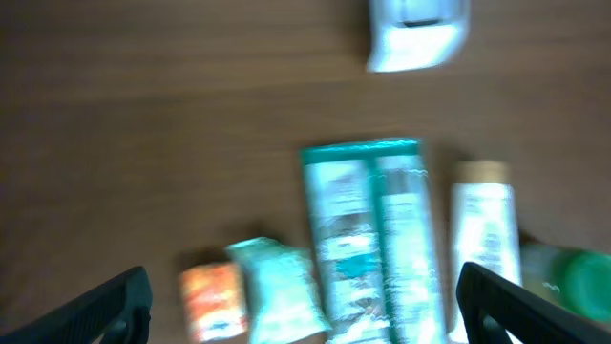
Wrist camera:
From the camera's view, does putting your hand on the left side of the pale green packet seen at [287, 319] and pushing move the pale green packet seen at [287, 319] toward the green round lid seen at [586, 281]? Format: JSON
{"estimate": "yes"}
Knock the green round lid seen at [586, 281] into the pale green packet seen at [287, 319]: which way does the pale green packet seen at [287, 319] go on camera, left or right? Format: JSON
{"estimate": "left"}
